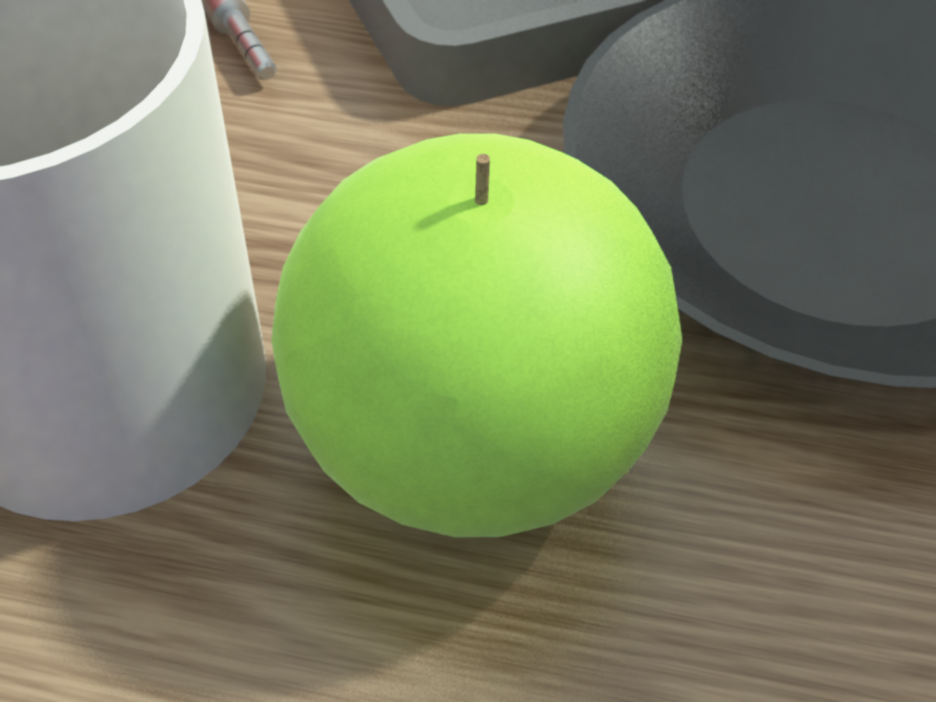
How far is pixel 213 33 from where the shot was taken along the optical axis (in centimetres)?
37.0

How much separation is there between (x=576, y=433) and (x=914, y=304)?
0.423ft

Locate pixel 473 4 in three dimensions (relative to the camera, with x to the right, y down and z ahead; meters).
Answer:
(0.002, -0.109, 0.377)

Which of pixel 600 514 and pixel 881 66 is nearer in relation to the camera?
pixel 600 514

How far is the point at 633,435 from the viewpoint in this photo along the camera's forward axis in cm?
22.5

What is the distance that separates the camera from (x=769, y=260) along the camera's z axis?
1.013 ft

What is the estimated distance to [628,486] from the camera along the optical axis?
270 millimetres

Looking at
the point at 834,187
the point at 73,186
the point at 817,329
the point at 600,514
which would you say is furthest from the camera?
the point at 834,187

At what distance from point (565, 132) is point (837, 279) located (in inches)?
3.10

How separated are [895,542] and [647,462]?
0.056m

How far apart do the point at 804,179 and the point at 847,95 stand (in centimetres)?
3.9

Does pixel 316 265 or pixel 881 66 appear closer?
pixel 316 265

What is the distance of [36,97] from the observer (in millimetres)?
263

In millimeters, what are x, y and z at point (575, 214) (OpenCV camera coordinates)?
(20, -25, 219)

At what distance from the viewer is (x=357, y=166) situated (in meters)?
0.334

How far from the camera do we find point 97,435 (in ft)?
0.787

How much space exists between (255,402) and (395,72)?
126 millimetres

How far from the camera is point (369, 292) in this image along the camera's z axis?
21.2 cm

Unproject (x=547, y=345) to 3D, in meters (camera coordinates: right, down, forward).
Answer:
(0.014, -0.001, 0.208)

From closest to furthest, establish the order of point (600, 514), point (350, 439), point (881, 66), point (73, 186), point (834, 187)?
point (73, 186) → point (350, 439) → point (600, 514) → point (834, 187) → point (881, 66)

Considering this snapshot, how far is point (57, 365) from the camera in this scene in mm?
221

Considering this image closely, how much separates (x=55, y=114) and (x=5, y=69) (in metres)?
0.015
